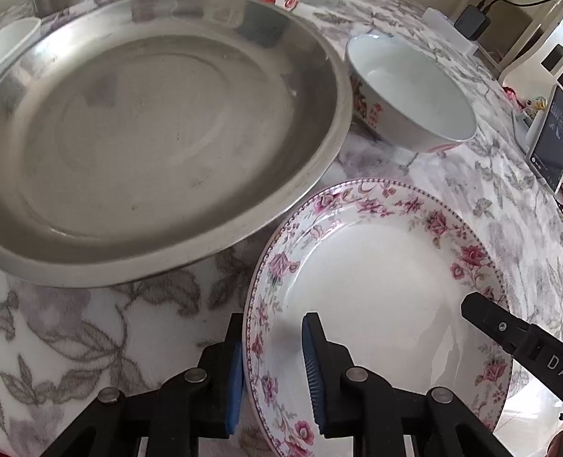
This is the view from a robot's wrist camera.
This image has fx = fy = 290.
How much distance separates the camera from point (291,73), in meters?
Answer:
0.165 meters.
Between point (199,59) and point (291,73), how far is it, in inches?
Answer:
2.6 inches.
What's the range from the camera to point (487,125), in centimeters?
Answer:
27.1 centimeters.
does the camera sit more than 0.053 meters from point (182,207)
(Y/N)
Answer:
Y.
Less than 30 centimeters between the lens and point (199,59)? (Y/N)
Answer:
Y.
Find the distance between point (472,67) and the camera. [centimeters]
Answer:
35.0 centimeters.
